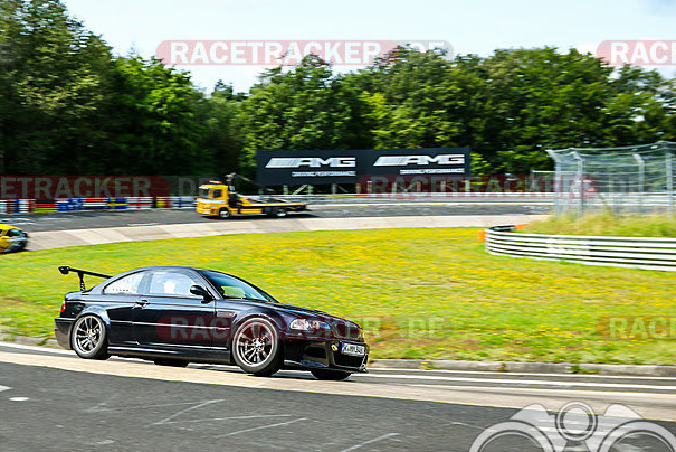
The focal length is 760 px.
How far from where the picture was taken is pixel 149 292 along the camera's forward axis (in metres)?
10.8

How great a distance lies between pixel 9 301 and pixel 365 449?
552 inches

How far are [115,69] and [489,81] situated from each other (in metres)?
36.4

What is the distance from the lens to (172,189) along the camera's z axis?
65.2 m

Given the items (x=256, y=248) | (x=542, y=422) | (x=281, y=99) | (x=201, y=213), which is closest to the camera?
(x=542, y=422)

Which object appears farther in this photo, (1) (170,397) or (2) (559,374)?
(2) (559,374)

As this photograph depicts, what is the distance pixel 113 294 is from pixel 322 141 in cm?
6240

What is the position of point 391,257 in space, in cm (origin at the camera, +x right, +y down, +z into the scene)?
(177, 106, 2554)

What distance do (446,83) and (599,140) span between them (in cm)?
1497

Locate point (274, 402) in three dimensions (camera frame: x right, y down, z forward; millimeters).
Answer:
(-657, 1810, 7855)

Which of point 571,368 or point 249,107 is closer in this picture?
point 571,368

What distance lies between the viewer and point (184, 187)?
215 feet

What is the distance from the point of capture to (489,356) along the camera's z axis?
11990 mm

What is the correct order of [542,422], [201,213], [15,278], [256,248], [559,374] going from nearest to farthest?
[542,422] → [559,374] → [15,278] → [256,248] → [201,213]

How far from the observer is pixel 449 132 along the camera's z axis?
240 feet

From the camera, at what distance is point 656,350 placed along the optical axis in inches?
477

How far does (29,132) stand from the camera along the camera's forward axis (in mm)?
60305

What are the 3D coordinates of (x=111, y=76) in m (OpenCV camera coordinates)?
(-19.38, -12.75, 64.15)

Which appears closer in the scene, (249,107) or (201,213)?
(201,213)

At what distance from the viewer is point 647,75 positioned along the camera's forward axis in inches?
3026

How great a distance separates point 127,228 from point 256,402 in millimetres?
31139

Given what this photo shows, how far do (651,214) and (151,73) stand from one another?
53.5 metres

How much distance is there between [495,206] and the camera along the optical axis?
51320mm
